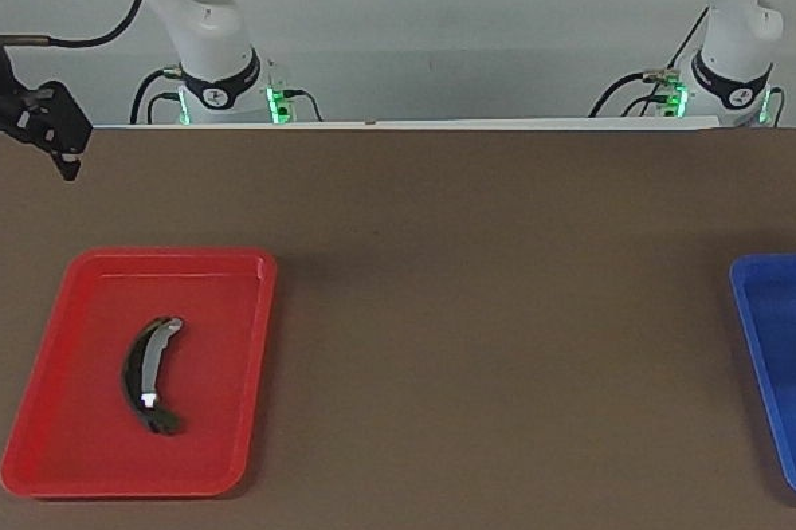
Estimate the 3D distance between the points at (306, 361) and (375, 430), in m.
0.13
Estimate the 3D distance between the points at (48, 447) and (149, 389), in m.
0.12
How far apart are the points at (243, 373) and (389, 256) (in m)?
0.25
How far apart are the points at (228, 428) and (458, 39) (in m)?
1.20
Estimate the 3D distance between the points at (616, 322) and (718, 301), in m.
0.14
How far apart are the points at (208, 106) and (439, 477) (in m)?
0.74
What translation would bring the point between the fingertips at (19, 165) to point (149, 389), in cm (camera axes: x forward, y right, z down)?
22.7, 2.4, 22.6
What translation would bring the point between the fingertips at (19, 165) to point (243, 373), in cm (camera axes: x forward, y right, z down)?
25.4, 12.5, 21.0
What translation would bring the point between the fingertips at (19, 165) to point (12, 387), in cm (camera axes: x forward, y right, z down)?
24.2, -14.3, 22.5
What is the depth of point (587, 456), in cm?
94.2
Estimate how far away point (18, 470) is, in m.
0.90
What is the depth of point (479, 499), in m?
0.91
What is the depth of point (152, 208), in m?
1.14
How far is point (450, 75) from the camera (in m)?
1.95
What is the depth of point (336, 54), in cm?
189.8
